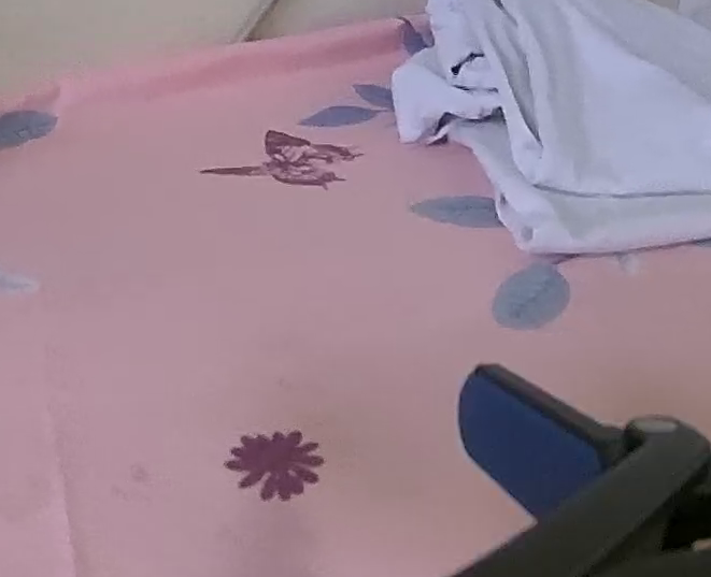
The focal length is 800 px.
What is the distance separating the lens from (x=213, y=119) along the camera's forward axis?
0.429 metres

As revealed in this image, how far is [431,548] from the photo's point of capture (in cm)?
19.9

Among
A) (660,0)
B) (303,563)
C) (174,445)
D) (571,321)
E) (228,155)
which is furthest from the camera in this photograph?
(660,0)

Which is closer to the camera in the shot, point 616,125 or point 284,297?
point 284,297

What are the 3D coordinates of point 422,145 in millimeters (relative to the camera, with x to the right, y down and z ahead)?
(34, -71, 398)

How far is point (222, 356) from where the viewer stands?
0.857 ft

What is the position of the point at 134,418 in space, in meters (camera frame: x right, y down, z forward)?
(-0.065, 0.040, 0.234)

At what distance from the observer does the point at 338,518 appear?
0.207 m

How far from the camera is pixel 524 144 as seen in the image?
0.342 m

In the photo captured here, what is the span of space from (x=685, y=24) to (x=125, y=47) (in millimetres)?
339

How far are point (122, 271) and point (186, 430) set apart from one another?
0.311ft

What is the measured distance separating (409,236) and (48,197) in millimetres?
169

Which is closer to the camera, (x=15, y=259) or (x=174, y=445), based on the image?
(x=174, y=445)

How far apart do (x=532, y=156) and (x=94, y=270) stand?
190mm

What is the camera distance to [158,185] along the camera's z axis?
0.368 m

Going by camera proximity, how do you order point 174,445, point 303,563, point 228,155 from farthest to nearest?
point 228,155 → point 174,445 → point 303,563

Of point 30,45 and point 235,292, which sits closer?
point 235,292

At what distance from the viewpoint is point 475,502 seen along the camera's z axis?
211 mm

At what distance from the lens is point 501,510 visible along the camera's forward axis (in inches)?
8.22

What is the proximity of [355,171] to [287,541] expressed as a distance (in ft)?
0.709

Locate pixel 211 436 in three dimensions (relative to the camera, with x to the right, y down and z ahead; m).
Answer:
(-0.041, 0.044, 0.229)

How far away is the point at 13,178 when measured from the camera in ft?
1.229

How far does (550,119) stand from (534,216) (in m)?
0.057
